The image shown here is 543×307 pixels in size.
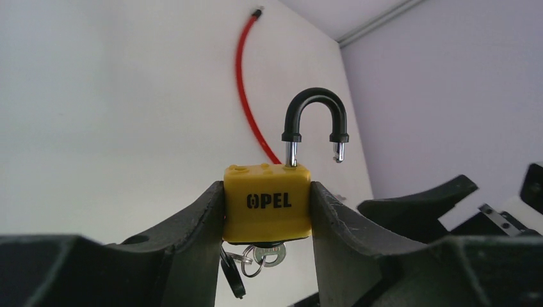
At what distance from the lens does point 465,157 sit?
2.354 feet

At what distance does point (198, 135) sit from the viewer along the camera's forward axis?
1.392 ft

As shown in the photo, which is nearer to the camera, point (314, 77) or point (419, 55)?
point (314, 77)

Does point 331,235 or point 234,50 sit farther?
point 234,50

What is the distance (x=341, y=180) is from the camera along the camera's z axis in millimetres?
707

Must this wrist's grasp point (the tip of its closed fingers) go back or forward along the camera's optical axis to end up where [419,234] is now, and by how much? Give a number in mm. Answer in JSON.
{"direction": "forward", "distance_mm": 136}

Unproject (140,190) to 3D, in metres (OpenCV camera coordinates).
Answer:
(-0.165, 0.046, 0.341)

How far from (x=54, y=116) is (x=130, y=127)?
0.079 m

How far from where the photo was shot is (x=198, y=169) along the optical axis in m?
0.408

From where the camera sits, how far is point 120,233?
31.3cm

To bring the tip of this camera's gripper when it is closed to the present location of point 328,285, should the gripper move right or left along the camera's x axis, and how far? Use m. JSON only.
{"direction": "right", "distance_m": 0.022}

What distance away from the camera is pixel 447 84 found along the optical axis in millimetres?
754

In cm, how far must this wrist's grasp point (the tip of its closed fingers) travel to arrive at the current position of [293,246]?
39.8

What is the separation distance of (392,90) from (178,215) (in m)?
0.886

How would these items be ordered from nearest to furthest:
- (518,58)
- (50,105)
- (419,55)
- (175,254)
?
(175,254)
(50,105)
(518,58)
(419,55)

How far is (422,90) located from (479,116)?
0.159 metres

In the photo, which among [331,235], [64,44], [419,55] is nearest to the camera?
[331,235]

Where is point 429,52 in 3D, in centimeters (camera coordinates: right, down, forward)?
(45.0, -29.5, 78.8)

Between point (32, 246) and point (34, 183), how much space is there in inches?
12.39

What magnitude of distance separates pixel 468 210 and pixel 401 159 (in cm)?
21.4

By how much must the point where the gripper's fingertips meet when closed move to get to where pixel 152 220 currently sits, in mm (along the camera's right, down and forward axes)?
(-148, 66, 192)

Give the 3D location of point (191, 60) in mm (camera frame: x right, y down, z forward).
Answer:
(-136, -155, 453)

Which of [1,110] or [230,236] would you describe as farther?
[1,110]

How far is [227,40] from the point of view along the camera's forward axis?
52.9cm

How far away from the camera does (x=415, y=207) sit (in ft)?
0.891

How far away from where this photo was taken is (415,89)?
80.8 centimetres

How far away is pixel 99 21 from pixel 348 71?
0.782m
